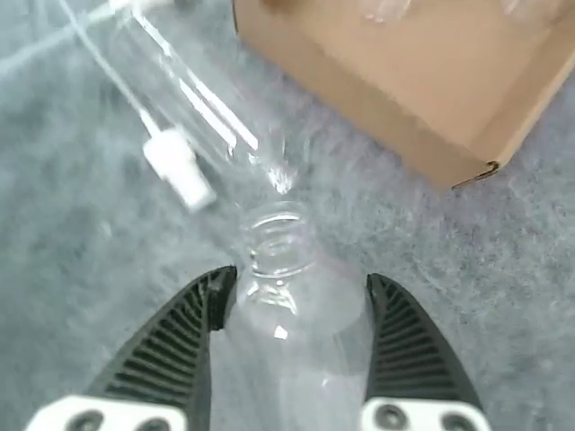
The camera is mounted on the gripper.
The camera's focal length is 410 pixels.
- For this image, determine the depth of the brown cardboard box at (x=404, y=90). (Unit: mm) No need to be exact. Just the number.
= 241
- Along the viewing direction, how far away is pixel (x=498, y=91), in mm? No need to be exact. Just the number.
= 241
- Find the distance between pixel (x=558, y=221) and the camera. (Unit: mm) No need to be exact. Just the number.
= 235
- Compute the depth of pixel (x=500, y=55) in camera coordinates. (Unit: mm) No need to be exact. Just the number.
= 244
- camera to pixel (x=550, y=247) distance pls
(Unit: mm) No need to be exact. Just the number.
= 233
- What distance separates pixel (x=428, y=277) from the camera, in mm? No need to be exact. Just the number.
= 230
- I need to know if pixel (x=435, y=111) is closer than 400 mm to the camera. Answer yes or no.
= Yes
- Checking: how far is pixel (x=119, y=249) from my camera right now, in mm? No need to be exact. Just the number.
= 233
